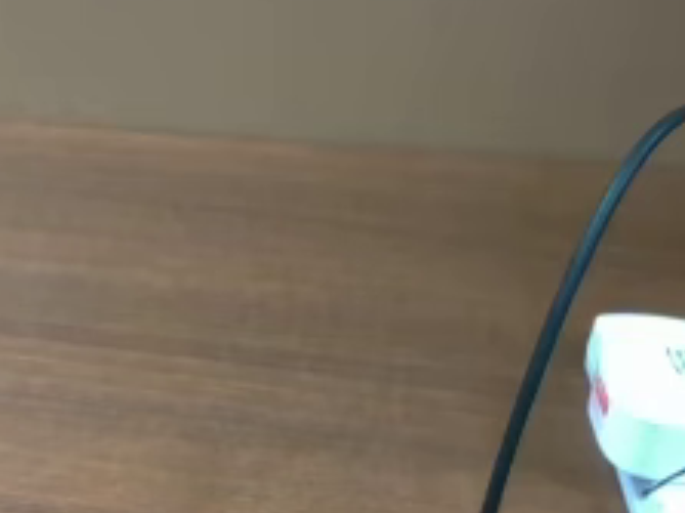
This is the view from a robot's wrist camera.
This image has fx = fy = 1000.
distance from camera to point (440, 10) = 60 centimeters
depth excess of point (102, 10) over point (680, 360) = 24 centimeters
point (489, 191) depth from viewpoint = 60 centimeters
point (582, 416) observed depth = 43 centimeters
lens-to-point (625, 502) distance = 39 centimeters
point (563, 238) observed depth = 56 centimeters
